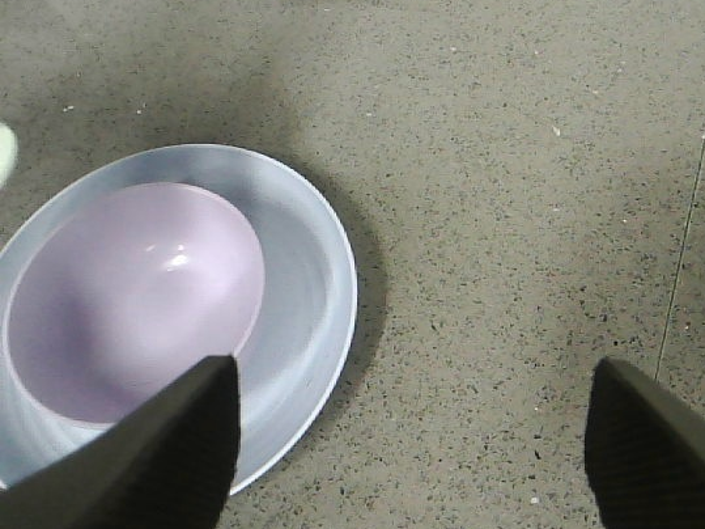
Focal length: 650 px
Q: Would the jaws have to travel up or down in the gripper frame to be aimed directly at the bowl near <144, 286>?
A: down
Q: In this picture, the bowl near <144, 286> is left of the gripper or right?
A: left
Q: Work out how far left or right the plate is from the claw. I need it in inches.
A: left: 2.6 inches
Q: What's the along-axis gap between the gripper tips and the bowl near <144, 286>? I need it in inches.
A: 10.1 inches
